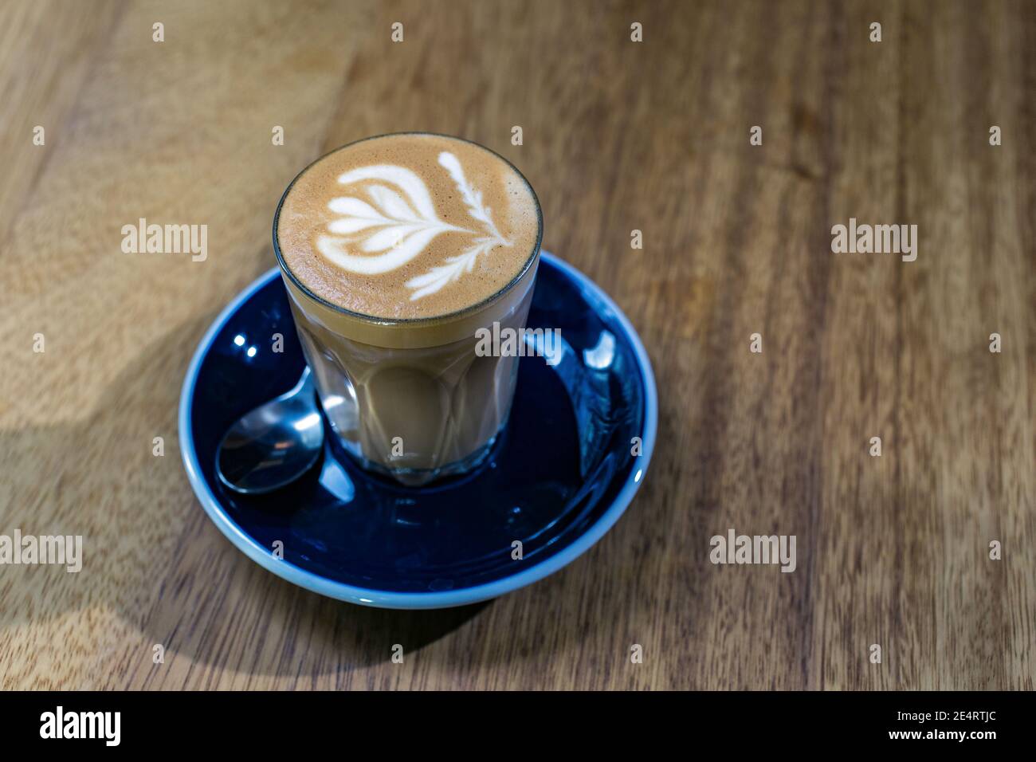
Q1. Please report the distance between the lens and the blue saucer.
A1. Around 0.453 m.

Q2. Can you tell how far the point at (727, 251) is from the camera?
A2. The depth is 0.538 m.

Q3. Distance of the glass rim near (408, 320) from the lens?
A3. Roughly 0.407 m from the viewpoint.

Q4. The glass cup near (410, 376) and the point at (339, 442): distance?
A4. About 0.050 m.

Q5. Measure how far the metal spoon near (272, 441) and the glass rim near (408, 320) are from each other.
A5. I get 0.079 m.

Q6. In this picture, how far from the camera is the metal spoon?
A6. It's roughly 0.460 m from the lens.

Q7. Would you say the point at (345, 200) sits under 1 m away from the camera?
A7. yes

